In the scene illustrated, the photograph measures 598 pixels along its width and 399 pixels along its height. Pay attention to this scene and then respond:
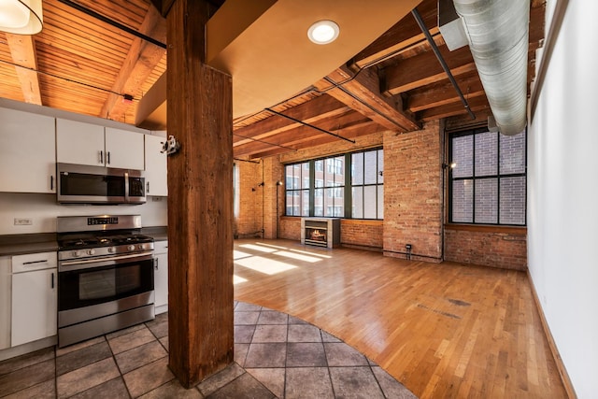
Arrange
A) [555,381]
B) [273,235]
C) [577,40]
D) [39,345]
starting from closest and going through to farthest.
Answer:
[577,40], [555,381], [39,345], [273,235]

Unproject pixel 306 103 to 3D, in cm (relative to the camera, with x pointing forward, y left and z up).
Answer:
(496, -14, 193)

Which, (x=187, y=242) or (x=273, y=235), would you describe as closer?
(x=187, y=242)

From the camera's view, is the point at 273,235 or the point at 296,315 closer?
the point at 296,315

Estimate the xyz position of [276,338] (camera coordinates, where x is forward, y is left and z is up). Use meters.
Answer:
(2.43, 0.23, -1.37)

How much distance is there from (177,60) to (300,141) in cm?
547

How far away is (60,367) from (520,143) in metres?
7.27

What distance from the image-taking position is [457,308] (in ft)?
10.3

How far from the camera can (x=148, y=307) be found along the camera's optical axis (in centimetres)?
275

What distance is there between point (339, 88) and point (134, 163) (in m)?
2.87

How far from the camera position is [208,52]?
183cm

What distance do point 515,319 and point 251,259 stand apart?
15.5 ft

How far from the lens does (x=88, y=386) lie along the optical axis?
179cm

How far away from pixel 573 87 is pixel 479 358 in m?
2.20

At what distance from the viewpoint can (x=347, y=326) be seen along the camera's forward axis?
2.69 meters

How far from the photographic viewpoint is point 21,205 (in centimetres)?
257

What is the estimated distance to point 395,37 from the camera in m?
2.72

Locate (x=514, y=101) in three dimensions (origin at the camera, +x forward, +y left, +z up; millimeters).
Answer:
(2729, -2379, 1083)

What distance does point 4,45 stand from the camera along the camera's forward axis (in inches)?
118

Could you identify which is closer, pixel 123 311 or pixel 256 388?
pixel 256 388

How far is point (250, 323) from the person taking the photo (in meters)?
2.74

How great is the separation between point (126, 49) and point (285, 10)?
2.89m

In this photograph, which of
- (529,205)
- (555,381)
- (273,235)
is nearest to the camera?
(555,381)
